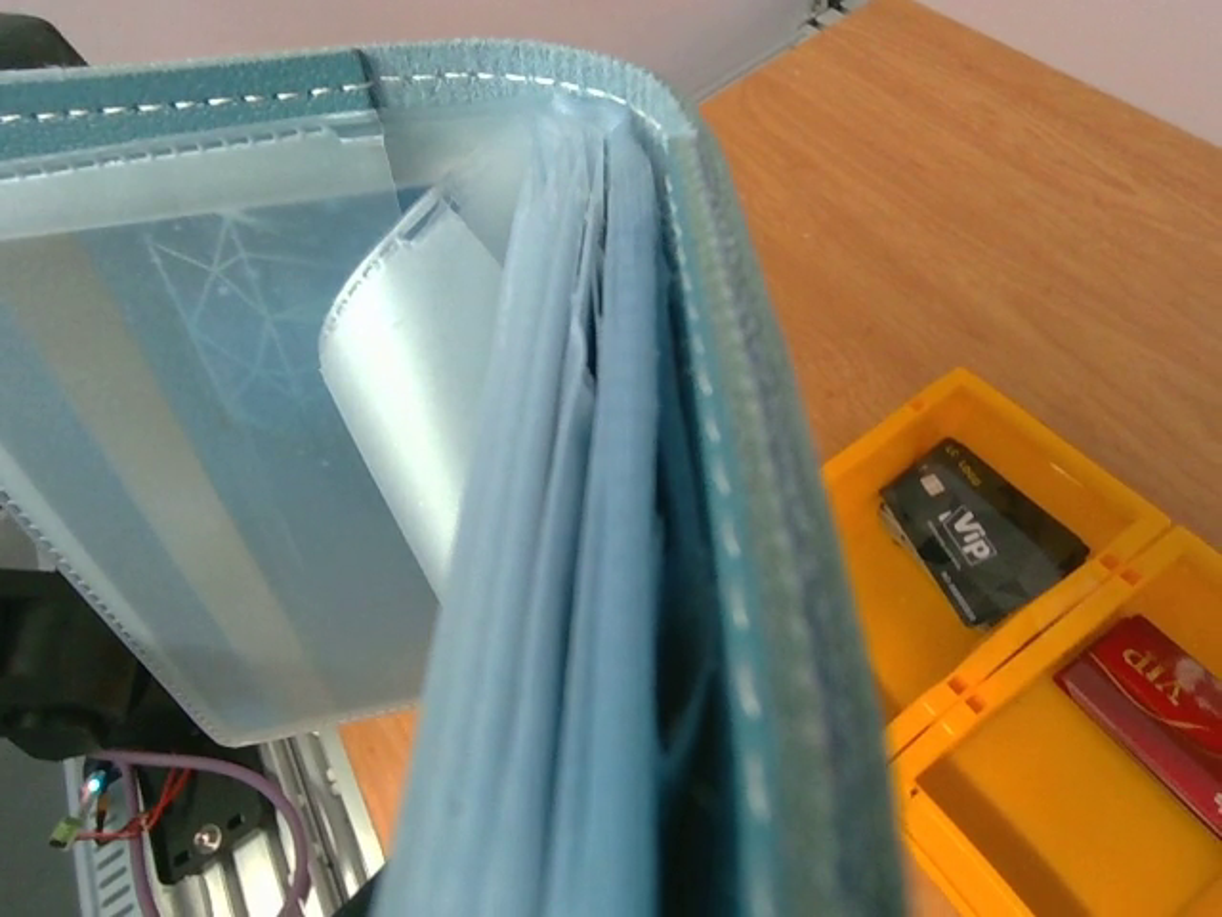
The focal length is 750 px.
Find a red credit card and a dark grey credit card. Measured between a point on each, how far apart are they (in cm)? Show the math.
Red credit card: at (1156, 717), depth ≈ 34.5 cm
Dark grey credit card: at (984, 535), depth ≈ 38.3 cm
Difference in the image plane ≈ 10.2 cm
Depth difference = 38.3 - 34.5 = 3.8 cm
Straight-line distance = √(difference in the image plane² + depth difference²) = √(10.2² + 3.8²) = 10.9 cm
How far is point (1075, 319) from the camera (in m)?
0.47
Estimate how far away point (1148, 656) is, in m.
0.36
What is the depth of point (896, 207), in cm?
55.1
